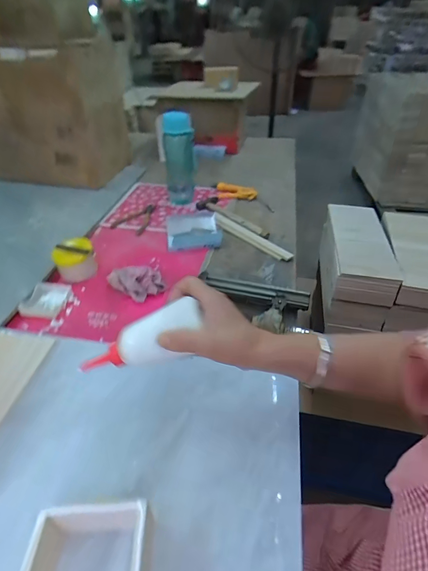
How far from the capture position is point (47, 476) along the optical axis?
384mm

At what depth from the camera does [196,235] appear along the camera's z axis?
0.805m

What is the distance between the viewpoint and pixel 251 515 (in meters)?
0.360

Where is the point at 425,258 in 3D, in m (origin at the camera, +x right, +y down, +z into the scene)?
(0.388, -0.049, 0.606)

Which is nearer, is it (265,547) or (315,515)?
(265,547)

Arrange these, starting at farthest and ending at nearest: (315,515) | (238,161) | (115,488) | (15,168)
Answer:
(238,161) → (15,168) → (315,515) → (115,488)

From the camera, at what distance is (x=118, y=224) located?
893mm

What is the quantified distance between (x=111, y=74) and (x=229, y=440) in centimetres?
117.4

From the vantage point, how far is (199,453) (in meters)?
0.409

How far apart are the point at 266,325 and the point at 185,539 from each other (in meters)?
0.292

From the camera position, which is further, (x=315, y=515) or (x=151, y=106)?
(x=151, y=106)

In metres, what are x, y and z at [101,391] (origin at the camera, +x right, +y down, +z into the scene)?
(-0.158, 0.149, 0.464)

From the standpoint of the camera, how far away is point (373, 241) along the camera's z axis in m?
0.642

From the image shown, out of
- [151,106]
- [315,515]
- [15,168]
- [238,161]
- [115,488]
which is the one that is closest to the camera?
[115,488]

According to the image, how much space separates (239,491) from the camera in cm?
37.8

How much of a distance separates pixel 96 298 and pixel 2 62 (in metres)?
0.681

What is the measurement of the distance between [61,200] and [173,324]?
76.5 centimetres

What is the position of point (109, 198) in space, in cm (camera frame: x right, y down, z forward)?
(-32.0, -26.8, 101.5)

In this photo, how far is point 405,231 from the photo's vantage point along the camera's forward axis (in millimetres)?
675

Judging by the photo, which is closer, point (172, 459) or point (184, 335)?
point (184, 335)

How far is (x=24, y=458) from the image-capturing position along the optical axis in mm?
398

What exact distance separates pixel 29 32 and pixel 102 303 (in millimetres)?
1053

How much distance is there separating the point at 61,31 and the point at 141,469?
1.333 metres
